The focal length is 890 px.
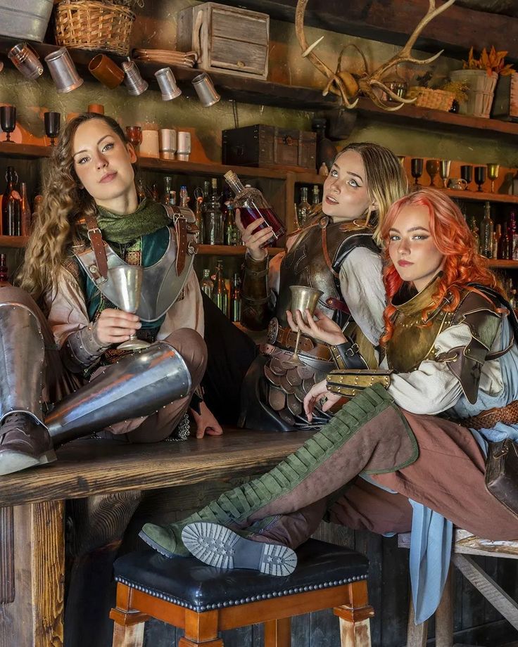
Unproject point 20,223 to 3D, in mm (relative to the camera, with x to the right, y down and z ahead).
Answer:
(-1009, -423, 3771)

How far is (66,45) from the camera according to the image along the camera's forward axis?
3.63 metres

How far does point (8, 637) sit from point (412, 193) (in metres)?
1.58

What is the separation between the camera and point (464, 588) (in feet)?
9.97

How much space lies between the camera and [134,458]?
2.09m

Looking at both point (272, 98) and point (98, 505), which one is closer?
point (98, 505)

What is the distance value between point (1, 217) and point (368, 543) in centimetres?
205

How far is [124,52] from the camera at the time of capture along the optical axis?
3.71 metres

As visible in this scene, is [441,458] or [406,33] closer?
[441,458]

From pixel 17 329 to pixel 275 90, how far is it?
104 inches

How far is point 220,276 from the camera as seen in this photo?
442cm

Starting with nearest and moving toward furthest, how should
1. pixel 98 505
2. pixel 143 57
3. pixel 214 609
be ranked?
1. pixel 214 609
2. pixel 98 505
3. pixel 143 57

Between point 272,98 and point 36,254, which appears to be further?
point 272,98

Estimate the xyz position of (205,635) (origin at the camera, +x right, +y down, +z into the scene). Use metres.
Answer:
(-0.10, 0.60, 1.72)

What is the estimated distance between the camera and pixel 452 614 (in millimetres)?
2570

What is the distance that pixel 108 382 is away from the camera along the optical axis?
2129 mm

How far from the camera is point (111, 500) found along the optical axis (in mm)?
2016

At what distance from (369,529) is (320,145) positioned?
2.58 meters

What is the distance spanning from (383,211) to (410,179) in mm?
2575

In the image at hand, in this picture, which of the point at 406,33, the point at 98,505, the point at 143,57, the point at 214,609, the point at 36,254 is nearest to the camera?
the point at 214,609

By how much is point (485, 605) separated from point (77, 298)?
180 centimetres

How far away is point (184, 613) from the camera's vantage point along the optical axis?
1.75 meters

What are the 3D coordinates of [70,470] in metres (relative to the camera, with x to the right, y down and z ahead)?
(-0.40, 0.32, 1.91)
